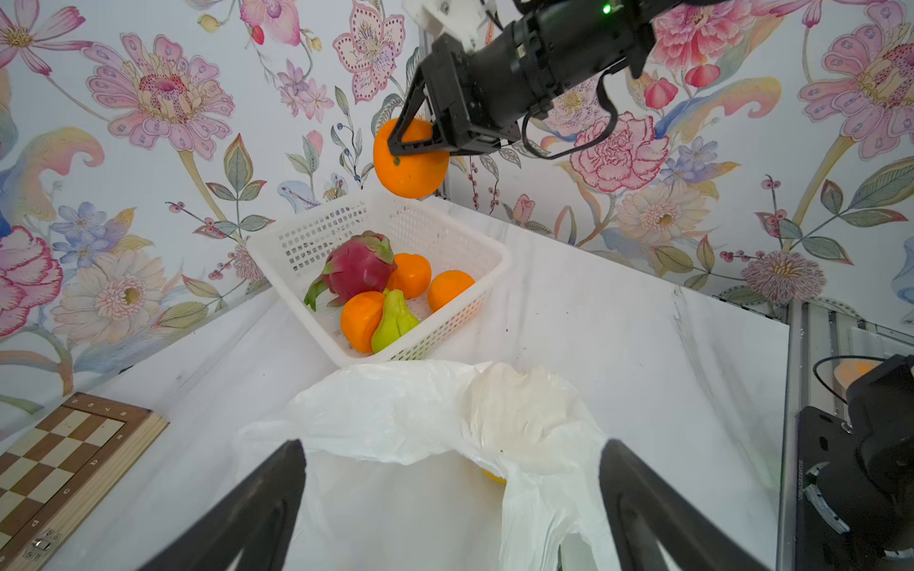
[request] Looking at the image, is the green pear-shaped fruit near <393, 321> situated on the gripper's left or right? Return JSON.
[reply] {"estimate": "left"}
